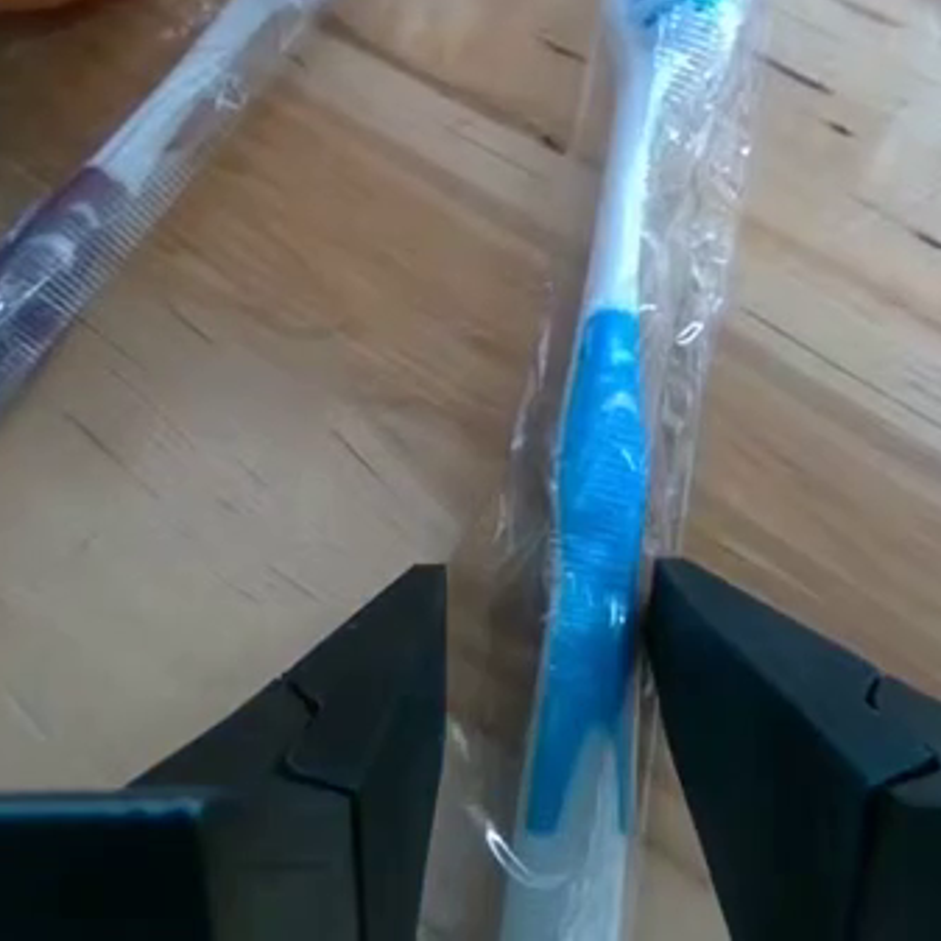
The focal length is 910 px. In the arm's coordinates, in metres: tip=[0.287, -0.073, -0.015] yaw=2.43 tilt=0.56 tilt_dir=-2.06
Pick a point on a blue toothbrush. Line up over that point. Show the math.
Blue toothbrush: at (607, 420)
Spot straight below the gripper: (567, 592)
Gap right in the image ≈ 0.004 m
Gap up in the image ≈ 0.020 m
Image right, in the arm's axes = (cos(yaw), sin(yaw)) = (cos(2.43), sin(2.43)) = (-0.757, 0.653)
Image up, in the arm's axes = (-sin(yaw), cos(yaw)) = (-0.653, -0.757)
Move = gap right · image right + gap up · image up = 0.004 · (-0.757, 0.653) + 0.020 · (-0.653, -0.757) = (-0.016, -0.013) m
Target = tip + move = (0.287, -0.073) + (-0.016, -0.013) = (0.271, -0.086) m
Length of the move = √((-0.016)² + (-0.013)²) = 0.021 m
Lined up to begin with (within 0.02 m)? 0.021 ≥ 0.02, so no
